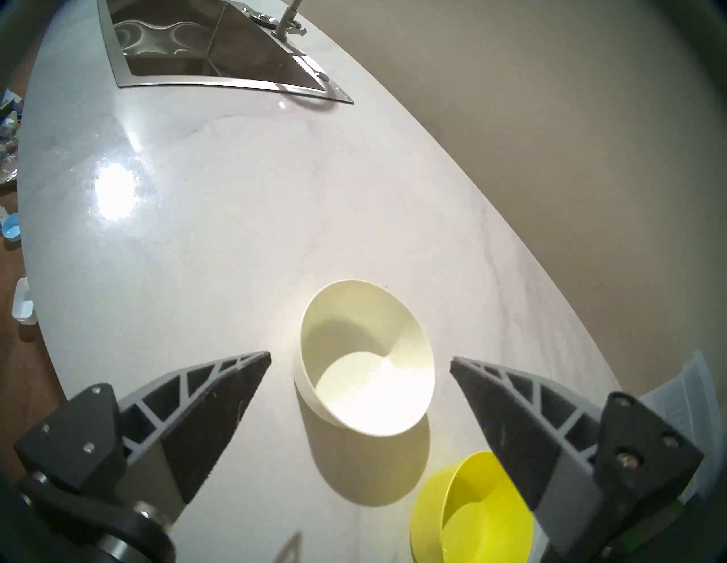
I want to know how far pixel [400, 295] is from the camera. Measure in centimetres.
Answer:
Around 32.2 cm
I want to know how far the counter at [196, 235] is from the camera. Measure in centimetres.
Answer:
Around 22.0 cm
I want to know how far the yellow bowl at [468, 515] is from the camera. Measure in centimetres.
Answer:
Around 21.2 cm
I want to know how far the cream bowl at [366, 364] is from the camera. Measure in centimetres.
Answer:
Around 24.7 cm
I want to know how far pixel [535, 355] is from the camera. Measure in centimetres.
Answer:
Around 43.3 cm
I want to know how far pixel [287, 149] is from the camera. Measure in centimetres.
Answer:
Around 34.9 cm
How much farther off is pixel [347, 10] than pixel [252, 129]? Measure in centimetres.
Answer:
Around 55.1 cm
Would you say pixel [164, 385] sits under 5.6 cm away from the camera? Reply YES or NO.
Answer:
NO
